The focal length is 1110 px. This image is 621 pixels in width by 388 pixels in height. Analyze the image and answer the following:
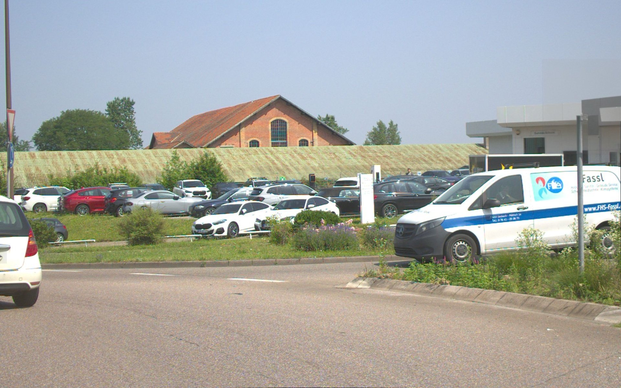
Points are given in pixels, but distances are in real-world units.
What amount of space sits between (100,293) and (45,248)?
2.44 meters

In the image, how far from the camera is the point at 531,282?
53.0 ft

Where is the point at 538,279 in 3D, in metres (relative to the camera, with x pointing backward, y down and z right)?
(-16.02, 1.28, 3.33)

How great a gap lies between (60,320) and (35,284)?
120 centimetres

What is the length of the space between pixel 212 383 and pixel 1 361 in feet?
7.34

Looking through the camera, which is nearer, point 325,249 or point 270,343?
point 270,343

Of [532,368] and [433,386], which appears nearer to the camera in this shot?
[433,386]

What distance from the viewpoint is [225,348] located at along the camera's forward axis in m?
10.6

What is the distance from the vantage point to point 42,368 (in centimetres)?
930

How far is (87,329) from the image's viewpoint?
12131 millimetres

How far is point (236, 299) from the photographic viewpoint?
50.6 feet

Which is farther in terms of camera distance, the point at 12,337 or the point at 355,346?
the point at 12,337

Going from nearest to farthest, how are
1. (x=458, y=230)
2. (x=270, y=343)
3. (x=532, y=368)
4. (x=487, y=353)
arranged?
(x=532, y=368) < (x=487, y=353) < (x=270, y=343) < (x=458, y=230)

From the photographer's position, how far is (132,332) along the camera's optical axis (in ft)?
39.0

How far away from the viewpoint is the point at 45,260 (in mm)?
14282

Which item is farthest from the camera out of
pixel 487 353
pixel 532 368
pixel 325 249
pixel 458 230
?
pixel 325 249

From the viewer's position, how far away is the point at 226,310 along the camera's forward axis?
14.0 m

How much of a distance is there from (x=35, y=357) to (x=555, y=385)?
4616mm

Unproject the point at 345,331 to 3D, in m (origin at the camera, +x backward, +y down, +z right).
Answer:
(-11.86, 1.50, 0.39)

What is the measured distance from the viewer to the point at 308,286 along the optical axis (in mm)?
17609

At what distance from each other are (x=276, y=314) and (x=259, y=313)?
0.73ft

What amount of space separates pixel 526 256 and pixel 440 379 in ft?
30.6

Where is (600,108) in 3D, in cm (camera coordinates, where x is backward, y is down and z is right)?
(-1521, -111, 401)
